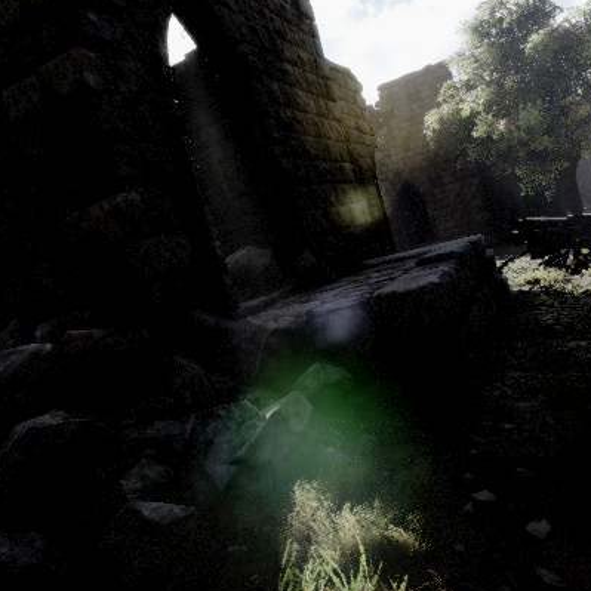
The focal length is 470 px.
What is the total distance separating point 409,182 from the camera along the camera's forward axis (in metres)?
26.6

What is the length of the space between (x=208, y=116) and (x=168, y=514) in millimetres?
9575

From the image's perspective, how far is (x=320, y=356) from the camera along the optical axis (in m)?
4.19

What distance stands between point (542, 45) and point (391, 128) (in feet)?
36.0

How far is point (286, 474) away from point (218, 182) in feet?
28.0

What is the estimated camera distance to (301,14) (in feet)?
28.1

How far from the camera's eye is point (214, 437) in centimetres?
263

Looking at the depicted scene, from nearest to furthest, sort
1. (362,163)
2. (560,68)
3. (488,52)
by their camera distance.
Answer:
(362,163) → (560,68) → (488,52)

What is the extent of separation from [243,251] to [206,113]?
497cm

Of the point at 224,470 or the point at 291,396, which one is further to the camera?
the point at 291,396

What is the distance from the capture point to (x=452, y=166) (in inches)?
1005

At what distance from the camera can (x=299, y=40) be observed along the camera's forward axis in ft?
27.1

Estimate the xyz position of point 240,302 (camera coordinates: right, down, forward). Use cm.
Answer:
(-65, 7, 598)

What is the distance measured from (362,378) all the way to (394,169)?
24723mm

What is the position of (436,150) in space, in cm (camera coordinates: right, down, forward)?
(803, -829, 2568)

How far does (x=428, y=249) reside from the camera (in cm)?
632

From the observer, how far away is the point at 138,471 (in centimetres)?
272

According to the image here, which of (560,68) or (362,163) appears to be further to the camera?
(560,68)

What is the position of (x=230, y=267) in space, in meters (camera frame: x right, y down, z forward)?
(-0.88, -0.41, 6.72)

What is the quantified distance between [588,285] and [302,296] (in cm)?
605

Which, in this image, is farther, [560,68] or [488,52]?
[488,52]

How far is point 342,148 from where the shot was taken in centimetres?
903

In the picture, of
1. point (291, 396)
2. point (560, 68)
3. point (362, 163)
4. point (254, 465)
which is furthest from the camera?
point (560, 68)
